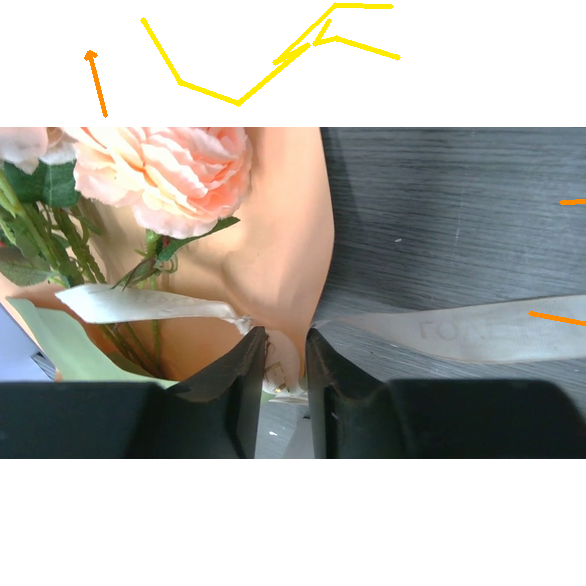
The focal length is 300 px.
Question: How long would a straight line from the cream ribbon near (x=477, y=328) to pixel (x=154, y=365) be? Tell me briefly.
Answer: Just about 29 cm.

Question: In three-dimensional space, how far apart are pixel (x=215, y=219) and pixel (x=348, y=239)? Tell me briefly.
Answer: That's roughly 6 cm.

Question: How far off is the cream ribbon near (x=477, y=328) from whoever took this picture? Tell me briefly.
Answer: Its depth is about 14 cm.

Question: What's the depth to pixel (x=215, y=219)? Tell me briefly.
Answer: The camera is 12 cm from pixel (x=215, y=219).

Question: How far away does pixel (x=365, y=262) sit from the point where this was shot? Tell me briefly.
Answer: Roughly 14 cm.

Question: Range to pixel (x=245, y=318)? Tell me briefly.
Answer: Pixel (x=245, y=318) sits about 18 cm away.

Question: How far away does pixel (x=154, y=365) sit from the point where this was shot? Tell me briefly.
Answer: It's 30 cm away.

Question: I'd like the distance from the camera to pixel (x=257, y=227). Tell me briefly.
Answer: Its depth is about 15 cm.

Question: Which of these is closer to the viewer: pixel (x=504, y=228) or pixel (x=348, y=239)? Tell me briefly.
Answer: Pixel (x=504, y=228), it seems.

